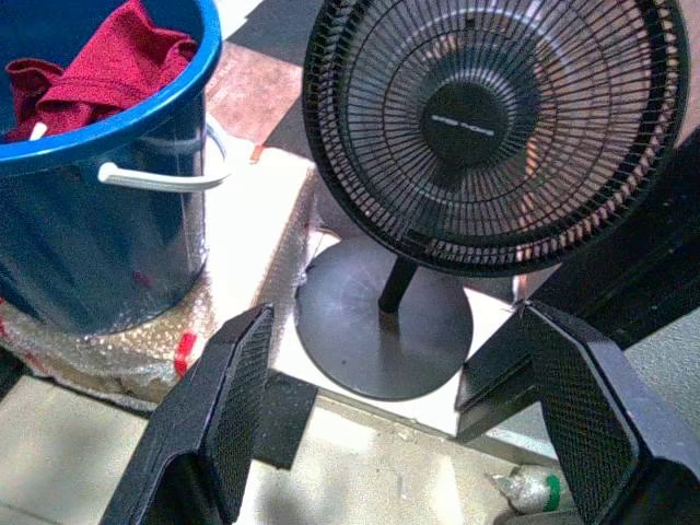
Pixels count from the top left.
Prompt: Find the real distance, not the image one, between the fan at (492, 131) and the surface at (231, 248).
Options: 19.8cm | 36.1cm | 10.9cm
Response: 36.1cm

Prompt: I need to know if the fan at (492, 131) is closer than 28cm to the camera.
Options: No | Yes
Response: No

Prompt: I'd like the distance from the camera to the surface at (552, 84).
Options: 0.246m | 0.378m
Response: 0.378m

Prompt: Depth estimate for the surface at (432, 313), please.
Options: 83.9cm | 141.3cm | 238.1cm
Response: 83.9cm

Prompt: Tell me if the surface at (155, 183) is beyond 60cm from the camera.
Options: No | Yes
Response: No

